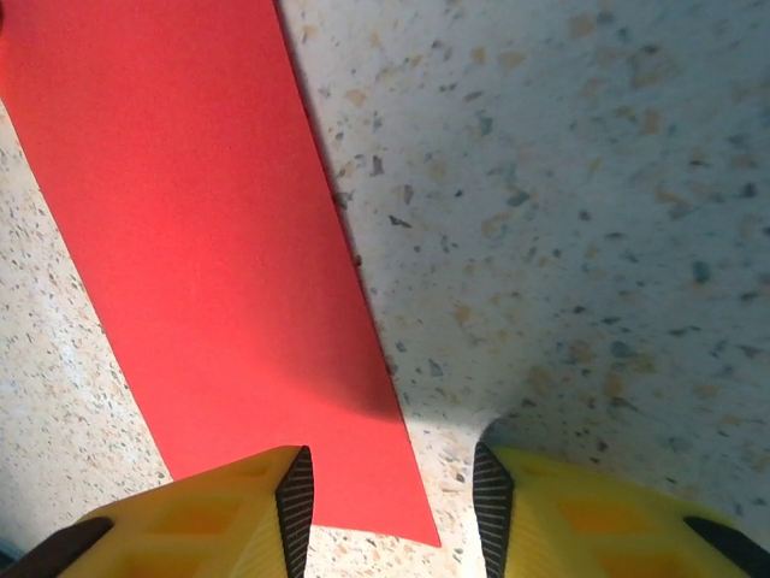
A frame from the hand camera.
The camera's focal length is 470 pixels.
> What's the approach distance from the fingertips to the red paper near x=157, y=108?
Moving straight along its axis, the tool tip reaches the level of the red paper near x=157, y=108 after 4.0 centimeters.
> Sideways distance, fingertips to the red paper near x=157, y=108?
The lateral move that lines the hand up with the red paper near x=157, y=108 is 5.1 centimeters to the left.
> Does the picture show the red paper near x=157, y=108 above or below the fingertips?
In the picture, the red paper near x=157, y=108 is above the fingertips.
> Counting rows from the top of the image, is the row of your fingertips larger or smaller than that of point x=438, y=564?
The row number is smaller for the fingertips.
